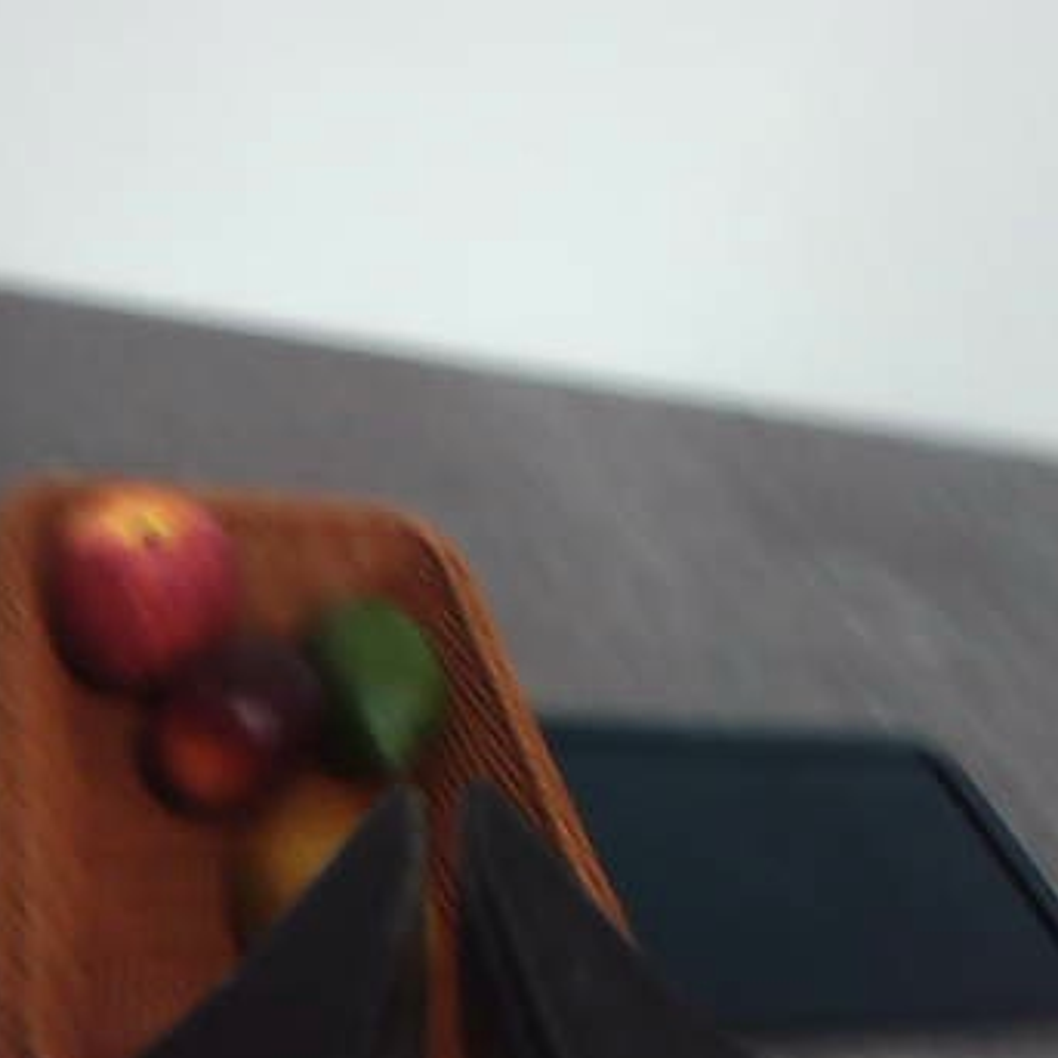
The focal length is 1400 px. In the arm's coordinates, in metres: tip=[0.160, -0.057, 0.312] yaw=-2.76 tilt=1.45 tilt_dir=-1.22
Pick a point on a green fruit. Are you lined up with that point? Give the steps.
Green fruit: pixel (374, 658)
Going straight down, the gripper lands: below the image
Gap right in the image: about 0.032 m
Gap up in the image: about 0.343 m
Image right, in the arm's axes = (cos(yaw), sin(yaw)) = (cos(-2.76), sin(-2.76)) = (-0.928, -0.372)
Image up, in the arm's axes = (-sin(yaw), cos(yaw)) = (0.372, -0.928)
Move = gap right * image right + gap up * image up = 0.032 * (-0.928, -0.372) + 0.343 * (0.372, -0.928) = (0.098, -0.330) m
Goal = tip + move = (0.160, -0.057) + (0.098, -0.330) = (0.258, -0.387) m
Length of the move = sqrt(0.098^2 + (-0.330)^2) = 0.344 m
Lined up (within 0.02 m)? 0.344 >= 0.02, so no
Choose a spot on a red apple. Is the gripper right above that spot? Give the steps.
Red apple: pixel (143, 562)
Going straight down, the gripper lands: below the image
Gap right in the image: about -0.060 m
Gap up in the image: about 0.348 m
Image right, in the arm's axes = (cos(yaw), sin(yaw)) = (cos(-2.76), sin(-2.76)) = (-0.928, -0.372)
Image up, in the arm's axes = (-sin(yaw), cos(yaw)) = (0.372, -0.928)
Move = gap right * image right + gap up * image up = -0.060 * (-0.928, -0.372) + 0.348 * (0.372, -0.928) = (0.185, -0.301) m
Goal = tip + move = (0.160, -0.057) + (0.185, -0.301) = (0.345, -0.358) m
Length of the move = sqrt(0.185^2 + (-0.301)^2) = 0.353 m
Lined up (within 0.02 m)? 0.353 >= 0.02, so no
